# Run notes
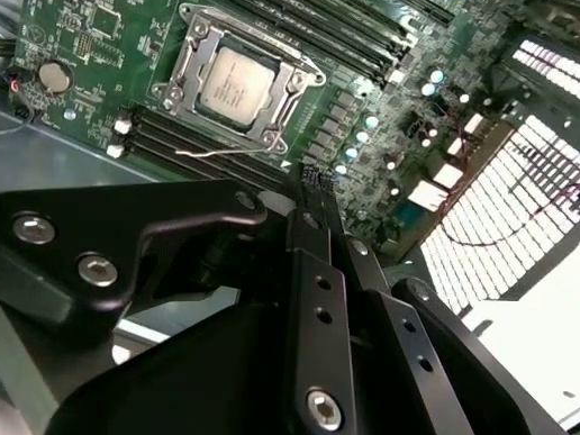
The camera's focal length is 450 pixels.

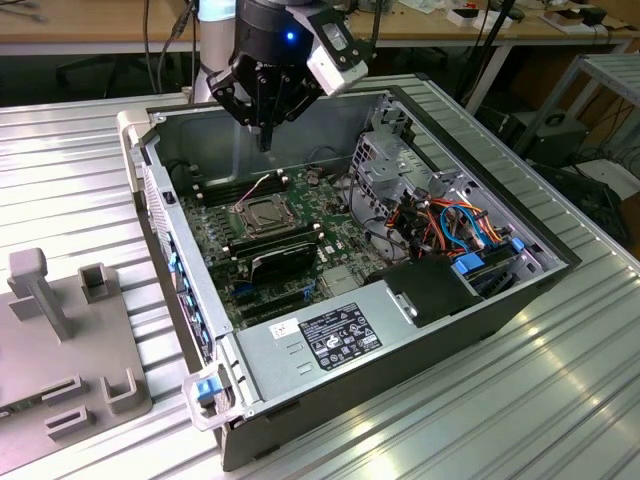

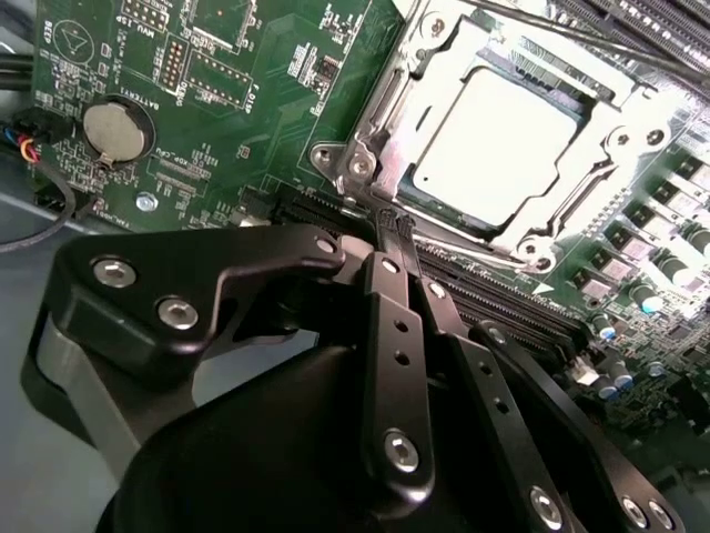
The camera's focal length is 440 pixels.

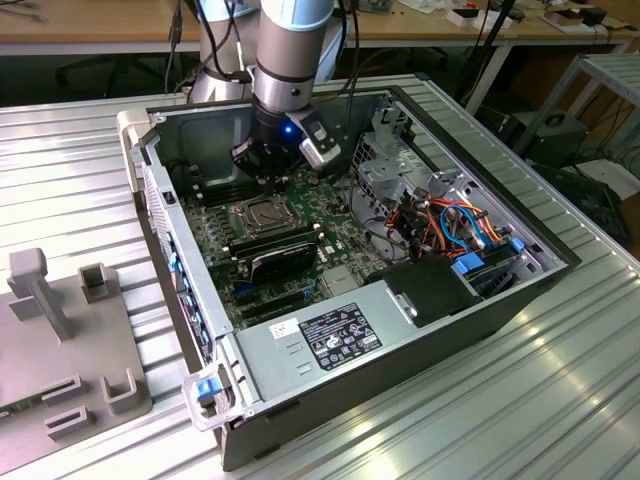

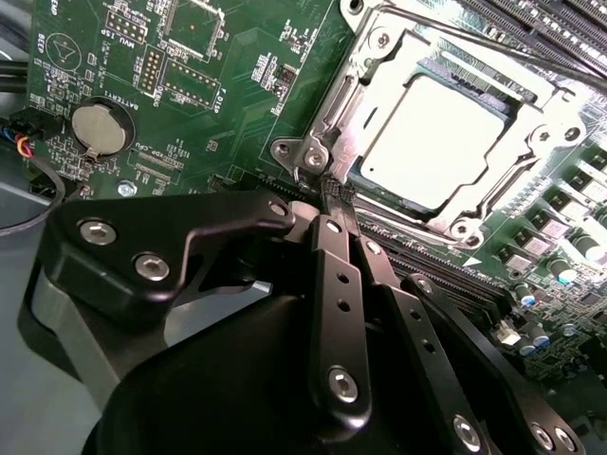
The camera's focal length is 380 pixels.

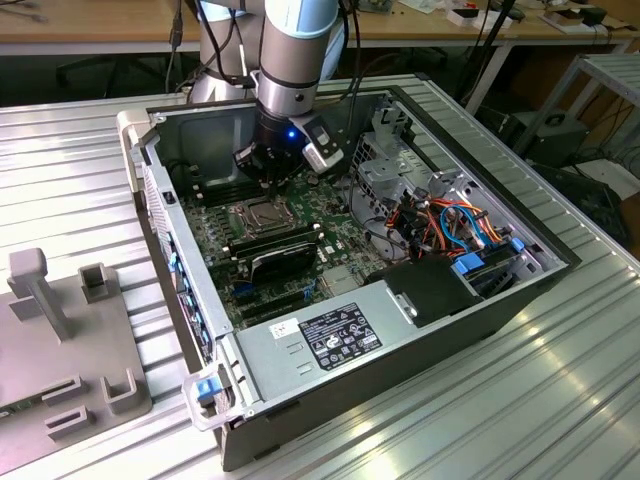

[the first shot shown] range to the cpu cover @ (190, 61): 0.286 m
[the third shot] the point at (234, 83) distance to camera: 0.141 m
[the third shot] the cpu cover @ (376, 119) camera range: 0.138 m
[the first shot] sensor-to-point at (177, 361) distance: 0.068 m
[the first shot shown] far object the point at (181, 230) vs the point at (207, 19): the point at (207, 19)
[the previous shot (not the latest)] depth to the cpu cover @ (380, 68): 0.123 m
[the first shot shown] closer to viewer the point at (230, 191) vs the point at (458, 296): the point at (230, 191)
